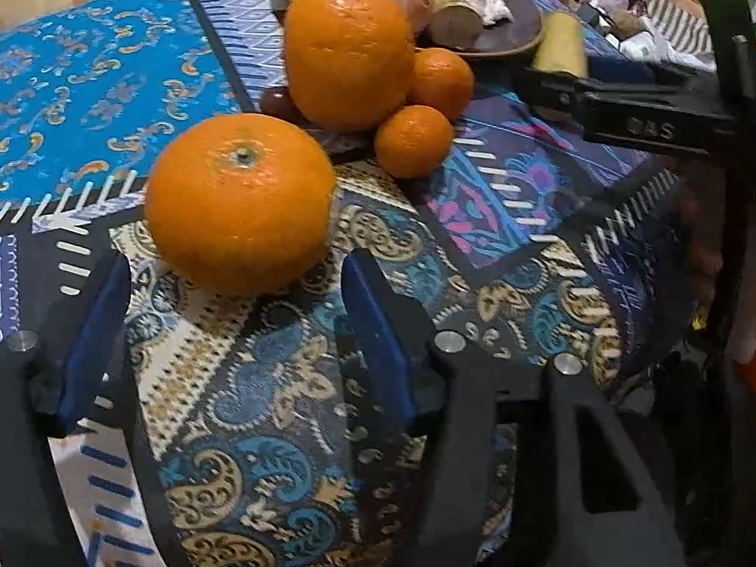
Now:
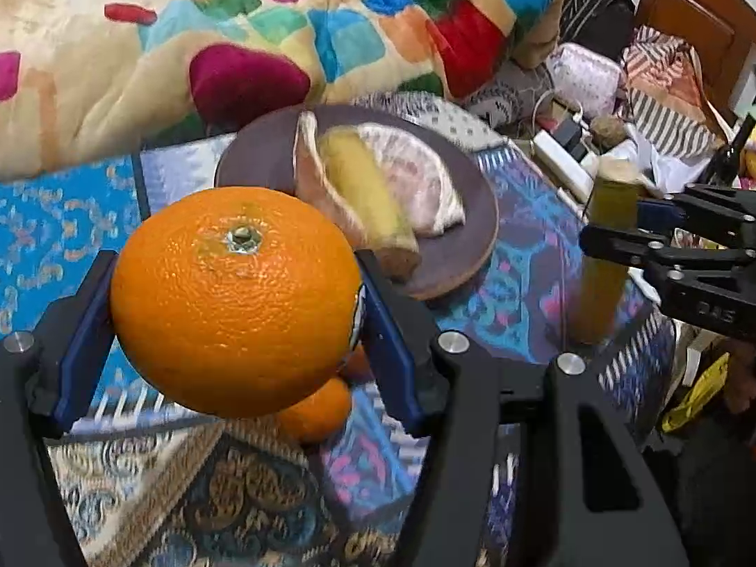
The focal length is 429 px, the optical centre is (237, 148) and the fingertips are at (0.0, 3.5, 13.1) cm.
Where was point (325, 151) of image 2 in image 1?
out of view
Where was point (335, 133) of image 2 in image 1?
out of view
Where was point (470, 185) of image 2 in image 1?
out of view
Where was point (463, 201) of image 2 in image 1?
[506, 4]
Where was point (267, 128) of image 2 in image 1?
out of view
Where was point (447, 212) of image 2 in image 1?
[494, 7]
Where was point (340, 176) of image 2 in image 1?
out of view
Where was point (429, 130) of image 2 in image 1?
out of view
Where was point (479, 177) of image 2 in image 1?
out of view
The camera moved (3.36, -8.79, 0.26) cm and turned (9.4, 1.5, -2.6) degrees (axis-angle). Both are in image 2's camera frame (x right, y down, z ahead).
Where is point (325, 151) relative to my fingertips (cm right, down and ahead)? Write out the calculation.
Match in image 1: out of view, so can't triangulate
Depth by eye ~ 27.8 cm
Right of the camera = (x - centre x) * depth / focal length = (325 - 237) * 27.8 / 429 = 5.7 cm
Down from the camera = (y - centre y) * depth / focal length = (151 - 148) * 27.8 / 429 = 0.2 cm
Offset = (right, down, depth) - fingertips = (5.7, 0.2, 27.8) - (0.0, 3.5, 13.1) = (5.7, -3.3, 14.7) cm
If I closed now, would that point be between the fingertips? no
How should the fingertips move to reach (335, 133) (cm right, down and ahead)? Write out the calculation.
Match in image 1: out of view, so can't triangulate
Depth by eye ~ 29.0 cm
Right of the camera = (x - centre x) * depth / focal length = (335 - 237) * 29.0 / 429 = 6.6 cm
Down from the camera = (y - centre y) * depth / focal length = (133 - 148) * 29.0 / 429 = -1.0 cm
Offset = (right, down, depth) - fingertips = (6.6, -1.0, 29.0) - (0.0, 3.5, 13.1) = (6.6, -4.5, 15.9) cm
If I closed now, would that point be between the fingertips? no
